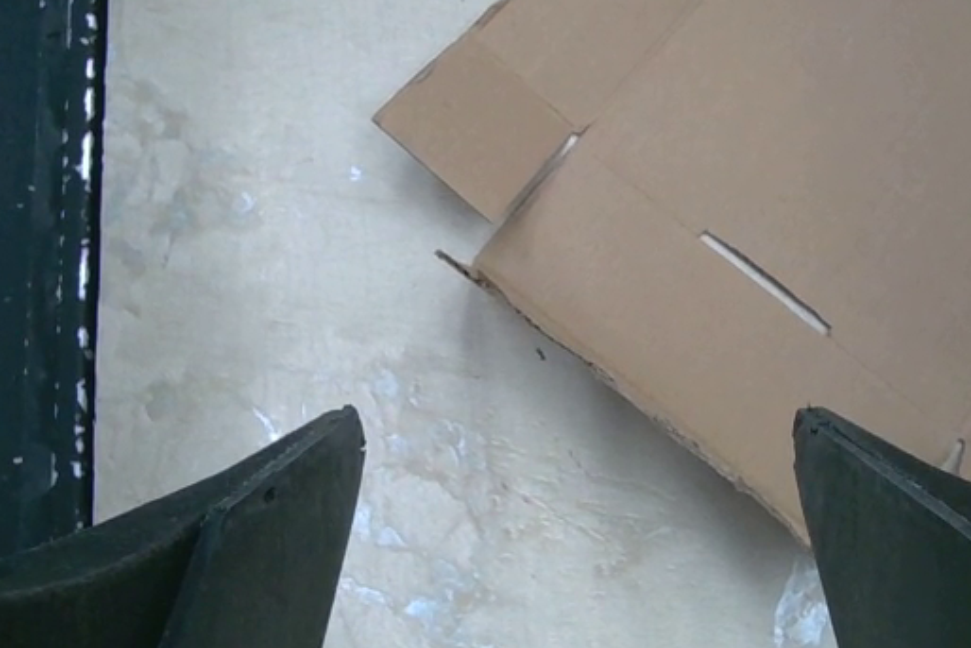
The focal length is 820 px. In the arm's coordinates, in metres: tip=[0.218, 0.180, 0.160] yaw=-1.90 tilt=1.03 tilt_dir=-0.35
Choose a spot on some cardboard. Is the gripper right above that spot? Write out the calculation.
Cardboard: pixel (949, 76)
Spot straight below the gripper: (565, 429)
Error right in the image: about 0.155 m
Error up in the image: about 0.141 m
Image right, in the arm's axes = (cos(yaw), sin(yaw)) = (cos(-1.90), sin(-1.90)) = (-0.323, -0.946)
Image up, in the arm's axes = (-sin(yaw), cos(yaw)) = (0.946, -0.323)
Move = error right * image right + error up * image up = 0.155 * (-0.323, -0.946) + 0.141 * (0.946, -0.323) = (0.083, -0.192) m
Goal = tip + move = (0.218, 0.180) + (0.083, -0.192) = (0.301, -0.012) m
Distance to move = sqrt(0.083^2 + (-0.192)^2) = 0.209 m
Lined up (within 0.02 m)? 0.209 >= 0.02, so no
